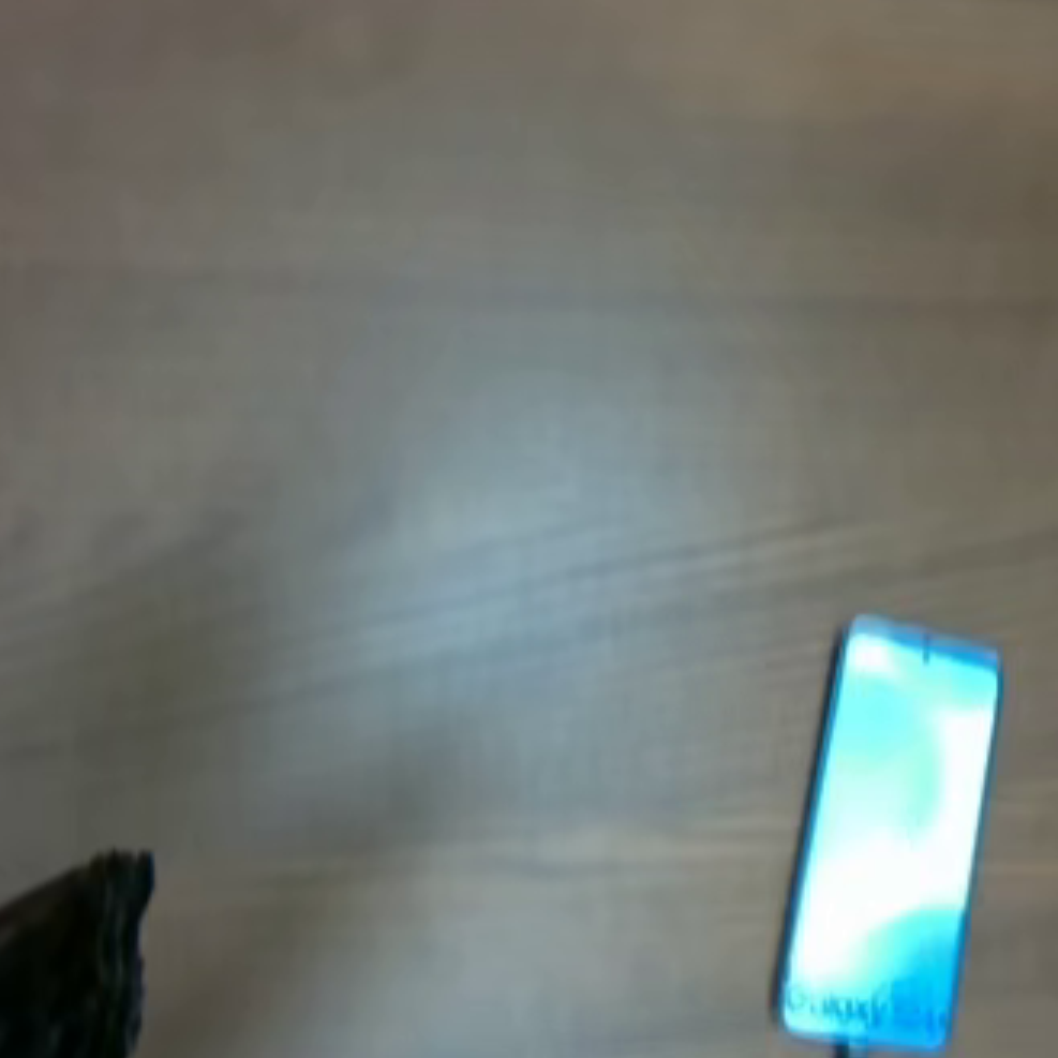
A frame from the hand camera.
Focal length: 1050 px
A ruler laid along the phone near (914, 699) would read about 6.5 inches.
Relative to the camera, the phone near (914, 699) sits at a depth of 16.7 inches.
